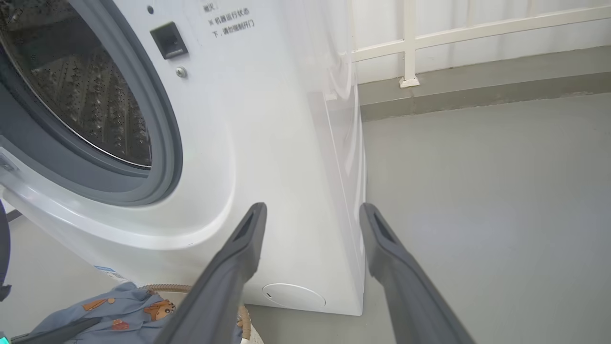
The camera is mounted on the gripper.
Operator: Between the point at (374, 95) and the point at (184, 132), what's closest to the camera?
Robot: The point at (184, 132)
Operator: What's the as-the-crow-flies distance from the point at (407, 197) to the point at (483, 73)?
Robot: 60.1 cm
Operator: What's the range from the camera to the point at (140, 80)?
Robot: 18.9 cm
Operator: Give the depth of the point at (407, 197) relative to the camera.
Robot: 58.8 cm
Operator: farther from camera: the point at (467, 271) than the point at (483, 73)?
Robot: No
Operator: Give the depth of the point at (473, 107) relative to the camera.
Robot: 78.8 cm
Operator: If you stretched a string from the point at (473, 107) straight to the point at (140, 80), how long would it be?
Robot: 93.9 cm
